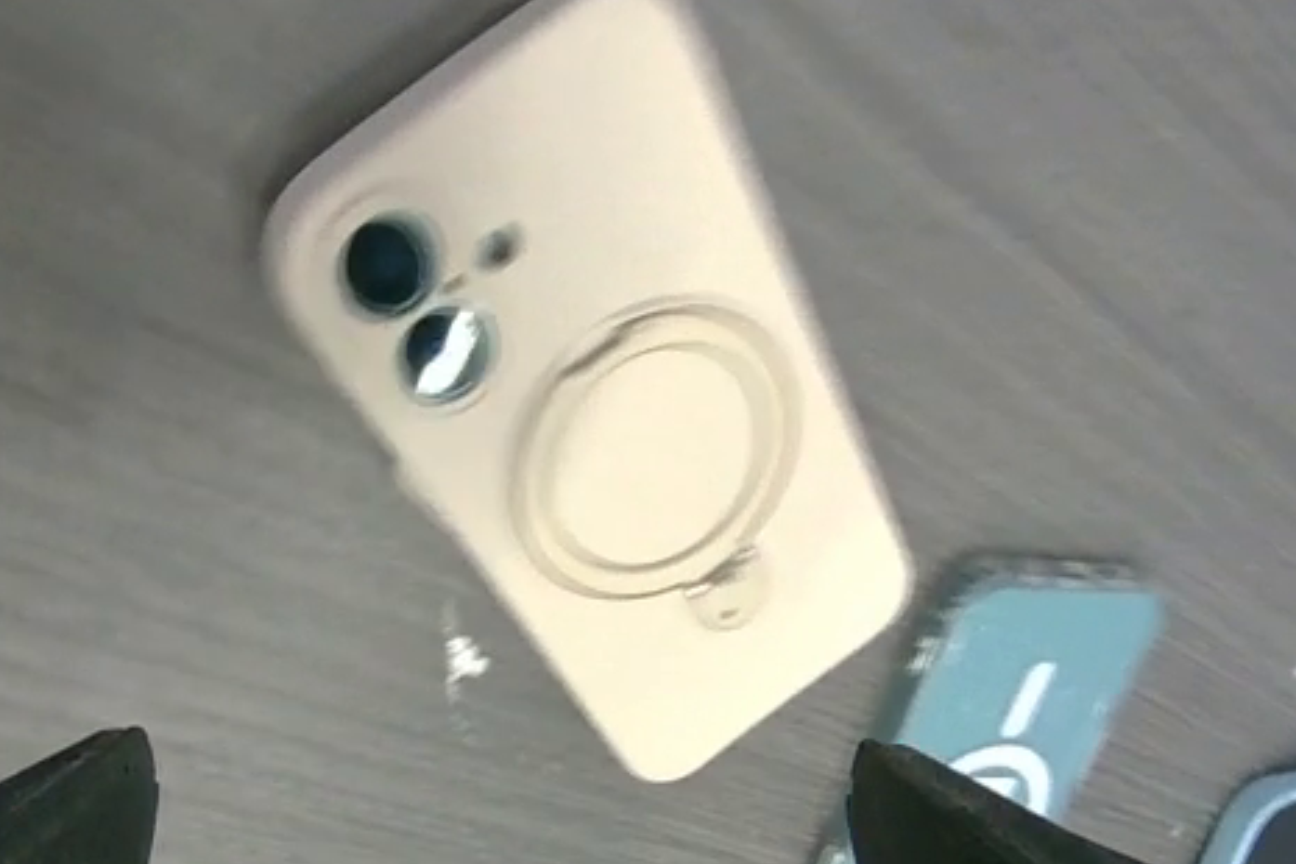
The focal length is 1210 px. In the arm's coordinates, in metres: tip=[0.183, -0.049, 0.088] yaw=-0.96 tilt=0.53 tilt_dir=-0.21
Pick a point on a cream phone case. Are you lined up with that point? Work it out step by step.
Cream phone case: pixel (645, 480)
Going straight down, the gripper lands at: (323, 506)
Offset right in the image ~ 0.057 m
Offset up in the image ~ 0.001 m
Image right, in the arm's axes = (cos(yaw), sin(yaw)) = (cos(-0.96), sin(-0.96)) = (0.574, -0.819)
Image up, in the arm's axes = (-sin(yaw), cos(yaw)) = (0.819, 0.574)
Move = offset right * image right + offset up * image up = 0.057 * (0.574, -0.819) + 0.001 * (0.819, 0.574) = (0.034, -0.046) m
New position = tip + move = (0.183, -0.049) + (0.034, -0.046) = (0.217, -0.095) m
Length of the move = sqrt(0.034**2 + (-0.046)**2) = 0.057 m
Lined up (within 0.02 m)? 0.057 >= 0.02, so no
